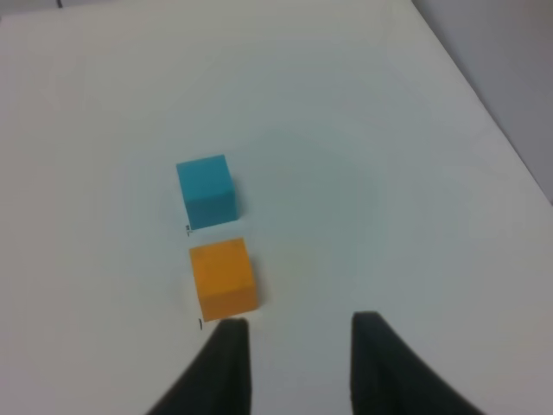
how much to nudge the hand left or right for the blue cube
Roughly 5.0 cm left for the blue cube.
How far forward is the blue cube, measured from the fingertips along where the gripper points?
29.2 cm or so.
